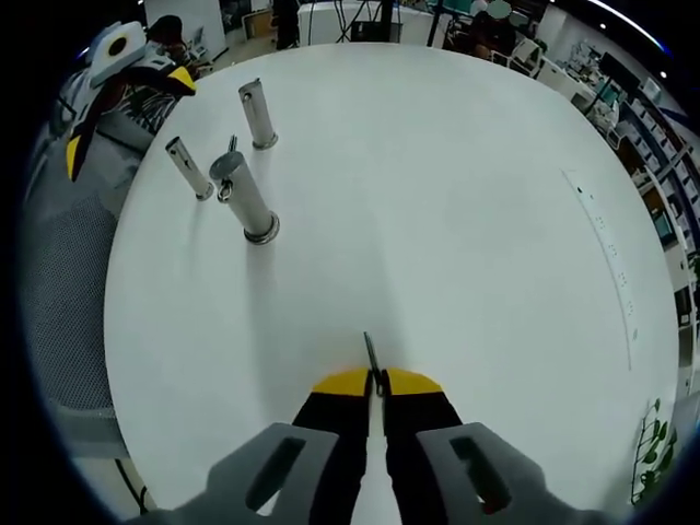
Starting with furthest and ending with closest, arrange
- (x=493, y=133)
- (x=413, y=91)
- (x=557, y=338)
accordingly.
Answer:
1. (x=413, y=91)
2. (x=493, y=133)
3. (x=557, y=338)

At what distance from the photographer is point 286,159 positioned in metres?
0.173

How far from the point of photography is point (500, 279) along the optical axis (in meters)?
0.145

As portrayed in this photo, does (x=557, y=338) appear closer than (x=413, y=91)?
Yes

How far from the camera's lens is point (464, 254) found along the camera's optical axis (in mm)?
150

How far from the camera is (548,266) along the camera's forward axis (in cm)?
15.3

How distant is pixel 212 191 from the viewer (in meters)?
0.158

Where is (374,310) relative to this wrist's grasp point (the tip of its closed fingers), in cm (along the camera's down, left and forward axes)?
(-3.8, -0.2, 0.8)

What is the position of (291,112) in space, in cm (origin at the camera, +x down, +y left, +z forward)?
(-16.9, 8.0, 20.1)

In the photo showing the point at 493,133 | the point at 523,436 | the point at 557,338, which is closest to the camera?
the point at 523,436

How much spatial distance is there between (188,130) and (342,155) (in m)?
0.230

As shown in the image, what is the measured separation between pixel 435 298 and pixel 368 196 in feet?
0.279

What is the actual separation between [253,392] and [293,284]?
71mm

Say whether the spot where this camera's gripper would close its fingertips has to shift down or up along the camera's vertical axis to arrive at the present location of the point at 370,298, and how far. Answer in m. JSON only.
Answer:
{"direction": "up", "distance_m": 0.044}

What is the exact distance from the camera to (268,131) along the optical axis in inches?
6.49

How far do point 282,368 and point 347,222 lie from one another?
10.0 cm

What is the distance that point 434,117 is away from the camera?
0.210 meters

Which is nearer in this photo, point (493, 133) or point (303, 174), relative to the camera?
point (303, 174)

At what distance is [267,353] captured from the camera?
0.120m

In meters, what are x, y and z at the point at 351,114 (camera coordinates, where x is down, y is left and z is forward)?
(-0.158, 0.014, 0.201)

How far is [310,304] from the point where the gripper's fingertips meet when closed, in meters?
0.055

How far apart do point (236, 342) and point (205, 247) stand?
7.5cm

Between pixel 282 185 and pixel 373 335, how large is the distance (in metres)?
0.127

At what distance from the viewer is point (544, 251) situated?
15.8 cm

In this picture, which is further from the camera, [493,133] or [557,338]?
[493,133]

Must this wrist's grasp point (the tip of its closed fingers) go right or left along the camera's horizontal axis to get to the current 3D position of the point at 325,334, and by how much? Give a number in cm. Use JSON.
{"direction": "left", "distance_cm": 2.6}

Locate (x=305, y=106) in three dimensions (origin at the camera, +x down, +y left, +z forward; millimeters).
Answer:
(-179, 66, 205)
